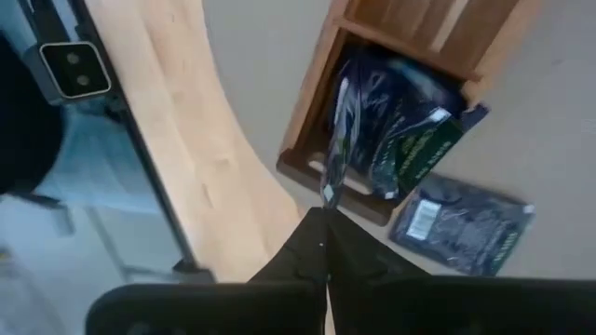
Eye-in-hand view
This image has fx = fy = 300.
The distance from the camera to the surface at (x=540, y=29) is 15.0 centimeters.
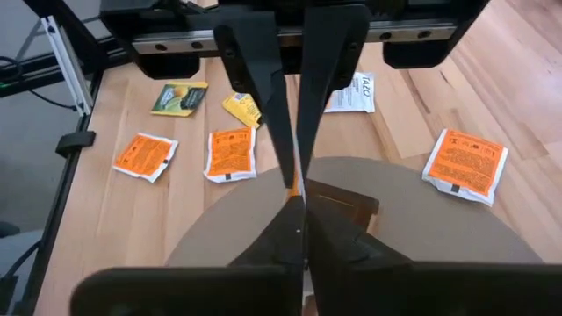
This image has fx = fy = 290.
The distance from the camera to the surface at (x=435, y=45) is 16.7 centimeters.
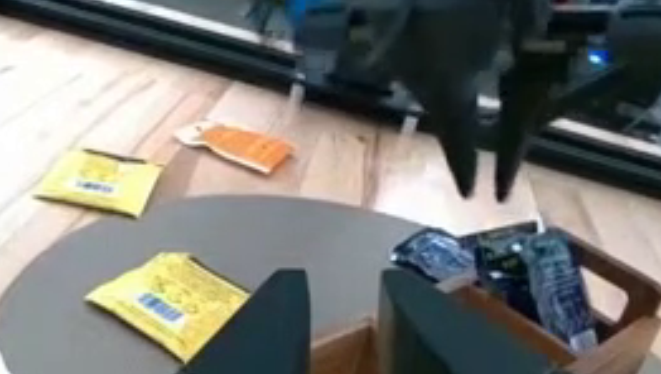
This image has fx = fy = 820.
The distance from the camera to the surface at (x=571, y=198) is 71.1 centimeters.
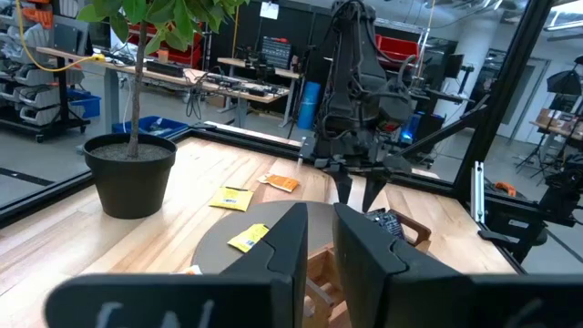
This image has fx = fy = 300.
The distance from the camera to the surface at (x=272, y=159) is 76.4 centimeters.
